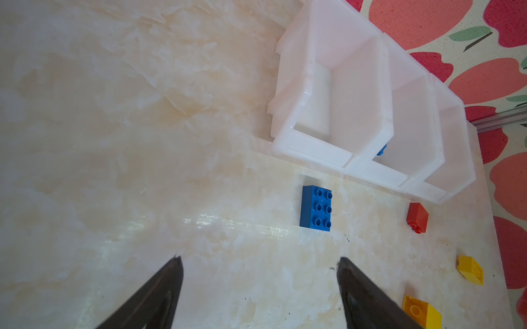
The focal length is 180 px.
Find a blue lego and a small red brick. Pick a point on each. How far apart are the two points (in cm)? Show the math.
Blue lego: pixel (315, 213), depth ≈ 22.1 cm
Small red brick: pixel (418, 215), depth ≈ 32.7 cm
Difference across the image ≈ 21.7 cm
Depth difference = 32.7 - 22.1 = 10.6 cm
Straight-line distance = sqrt(difference across the image^2 + depth difference^2) = sqrt(21.7^2 + 10.6^2) = 24.2 cm
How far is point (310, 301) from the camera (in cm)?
21.8
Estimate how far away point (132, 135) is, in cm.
16.8
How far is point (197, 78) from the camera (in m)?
0.205
